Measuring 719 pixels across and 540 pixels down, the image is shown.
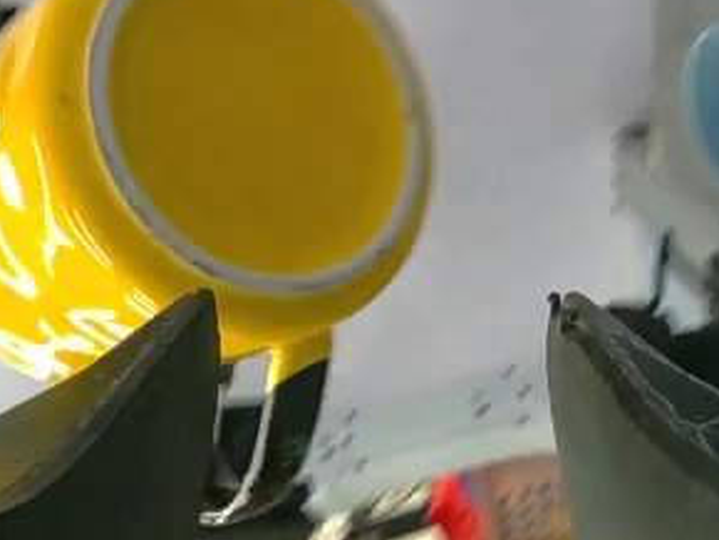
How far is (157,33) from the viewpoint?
171 millimetres

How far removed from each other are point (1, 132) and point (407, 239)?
77 mm

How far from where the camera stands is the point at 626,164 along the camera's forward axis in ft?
2.926

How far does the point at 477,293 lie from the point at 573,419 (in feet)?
2.805

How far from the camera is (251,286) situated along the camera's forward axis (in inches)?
6.61

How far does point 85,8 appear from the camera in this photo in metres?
0.161

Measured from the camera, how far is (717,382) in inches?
24.25

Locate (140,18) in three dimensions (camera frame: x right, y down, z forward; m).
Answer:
(-0.038, -0.044, 0.168)

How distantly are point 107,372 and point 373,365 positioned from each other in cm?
89.7

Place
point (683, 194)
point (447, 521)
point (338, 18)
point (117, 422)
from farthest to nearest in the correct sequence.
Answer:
point (447, 521), point (683, 194), point (338, 18), point (117, 422)

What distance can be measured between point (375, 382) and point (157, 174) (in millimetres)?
858

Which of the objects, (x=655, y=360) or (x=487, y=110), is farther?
(x=487, y=110)

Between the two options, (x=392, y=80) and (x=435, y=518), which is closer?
(x=392, y=80)

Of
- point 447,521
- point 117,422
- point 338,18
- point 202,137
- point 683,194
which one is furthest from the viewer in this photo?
point 447,521

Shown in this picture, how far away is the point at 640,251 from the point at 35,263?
80.4cm

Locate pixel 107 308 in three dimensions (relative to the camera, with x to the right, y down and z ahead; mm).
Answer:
(-43, 6, 170)

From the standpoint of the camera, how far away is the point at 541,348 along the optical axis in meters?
1.024

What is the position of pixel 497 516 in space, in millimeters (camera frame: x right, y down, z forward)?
(144, 256, 1022)

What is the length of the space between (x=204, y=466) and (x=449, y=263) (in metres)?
0.831

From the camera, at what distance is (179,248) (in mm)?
162

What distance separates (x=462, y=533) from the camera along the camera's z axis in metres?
1.136

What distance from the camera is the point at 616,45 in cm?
86.4
